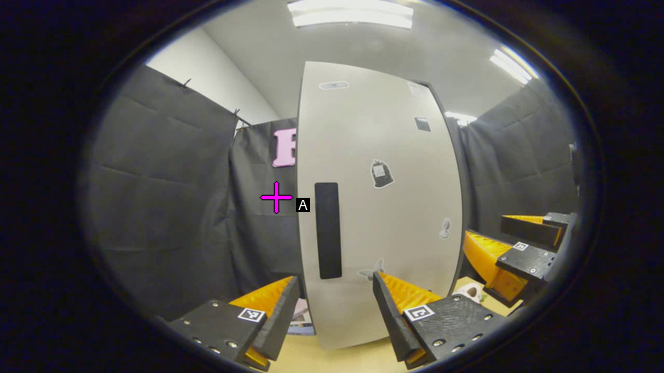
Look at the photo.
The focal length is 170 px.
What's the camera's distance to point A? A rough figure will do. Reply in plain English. Roughly 101 cm from the viewpoint.
